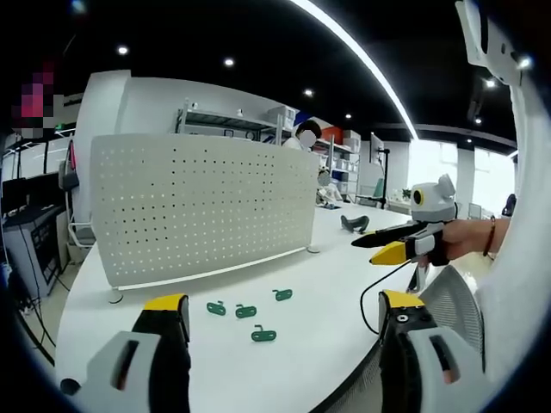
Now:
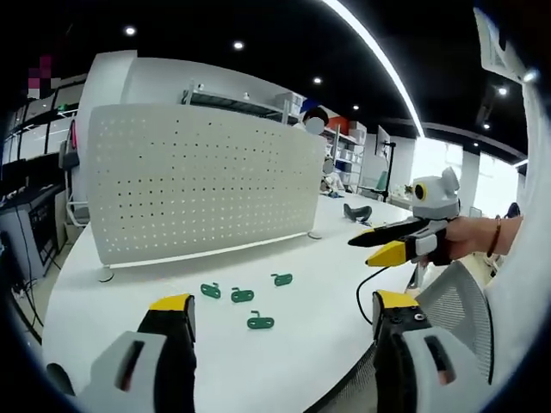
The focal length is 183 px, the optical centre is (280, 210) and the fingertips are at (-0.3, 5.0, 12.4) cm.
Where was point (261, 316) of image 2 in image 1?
[264, 329]
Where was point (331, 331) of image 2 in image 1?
[332, 341]
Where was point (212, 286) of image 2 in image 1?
[217, 304]
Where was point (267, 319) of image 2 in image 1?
[269, 332]
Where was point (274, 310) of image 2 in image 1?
[276, 324]
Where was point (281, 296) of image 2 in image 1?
[283, 310]
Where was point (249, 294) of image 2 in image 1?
[252, 310]
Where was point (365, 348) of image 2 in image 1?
[366, 354]
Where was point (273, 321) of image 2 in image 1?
[275, 333]
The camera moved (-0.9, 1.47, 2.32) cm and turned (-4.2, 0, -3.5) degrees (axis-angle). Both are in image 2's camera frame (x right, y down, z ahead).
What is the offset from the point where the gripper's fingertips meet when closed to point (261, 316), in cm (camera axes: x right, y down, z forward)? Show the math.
Same point in image 1: (264, 329)
Lens distortion: too large to triangulate
Estimated depth ≈ 28.5 cm
Right of the camera ≈ -3.2 cm
Down from the camera ≈ 18.8 cm
From the fingertips = (right, down, depth) - fingertips = (-3.2, 18.8, 28.5) - (-0.3, 5.0, 12.4) = (-2.9, 13.8, 16.1) cm
Between the fingers? no
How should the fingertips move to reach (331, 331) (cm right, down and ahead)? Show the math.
Same point in image 1: (332, 341)
Lens distortion: too large to triangulate
Estimated depth ≈ 25.8 cm
Right of the camera ≈ 8.9 cm
Down from the camera ≈ 21.1 cm
From the fingertips = (right, down, depth) - fingertips = (8.9, 21.1, 25.8) - (-0.3, 5.0, 12.4) = (9.2, 16.1, 13.4) cm
Between the fingers? no
